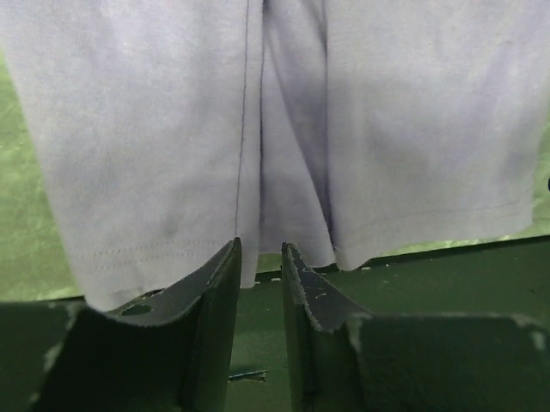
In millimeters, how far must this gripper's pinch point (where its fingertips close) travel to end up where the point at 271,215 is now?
18

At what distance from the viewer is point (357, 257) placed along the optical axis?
0.559ft

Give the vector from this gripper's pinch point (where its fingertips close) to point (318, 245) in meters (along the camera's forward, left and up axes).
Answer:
(0.011, -0.027, 0.000)

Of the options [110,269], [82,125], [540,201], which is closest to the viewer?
[82,125]

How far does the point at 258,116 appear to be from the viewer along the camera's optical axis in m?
0.143

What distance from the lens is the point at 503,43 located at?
6.16 inches

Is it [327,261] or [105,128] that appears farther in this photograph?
[327,261]

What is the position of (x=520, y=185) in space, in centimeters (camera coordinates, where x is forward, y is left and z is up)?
(18.1, -13.4, 1.2)

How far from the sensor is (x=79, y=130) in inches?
5.18

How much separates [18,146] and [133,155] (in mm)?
45

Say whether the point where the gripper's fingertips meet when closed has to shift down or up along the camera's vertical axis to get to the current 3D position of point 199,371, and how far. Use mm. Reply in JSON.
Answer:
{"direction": "down", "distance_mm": 19}

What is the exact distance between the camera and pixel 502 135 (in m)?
0.169

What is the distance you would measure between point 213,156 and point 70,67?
6.3cm

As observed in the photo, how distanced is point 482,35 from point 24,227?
0.226m

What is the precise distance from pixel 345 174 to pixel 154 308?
0.109 m

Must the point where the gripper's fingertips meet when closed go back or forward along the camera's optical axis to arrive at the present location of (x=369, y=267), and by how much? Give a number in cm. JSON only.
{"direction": "forward", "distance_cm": 4.4}

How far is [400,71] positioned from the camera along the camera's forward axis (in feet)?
0.492

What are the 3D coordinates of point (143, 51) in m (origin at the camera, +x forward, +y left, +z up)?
(0.128, 0.050, 0.061)

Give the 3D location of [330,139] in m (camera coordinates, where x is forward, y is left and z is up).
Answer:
(0.150, -0.025, 0.031)

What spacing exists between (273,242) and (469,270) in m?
0.133

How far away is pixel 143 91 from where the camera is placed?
5.25 inches

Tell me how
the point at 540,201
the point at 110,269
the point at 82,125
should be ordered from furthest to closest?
the point at 540,201 → the point at 110,269 → the point at 82,125

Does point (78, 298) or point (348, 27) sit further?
point (78, 298)

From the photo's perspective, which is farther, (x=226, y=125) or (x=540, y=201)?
(x=540, y=201)

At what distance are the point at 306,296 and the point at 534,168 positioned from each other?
0.556 ft

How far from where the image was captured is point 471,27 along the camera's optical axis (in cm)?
15.1

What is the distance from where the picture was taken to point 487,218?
18.4cm
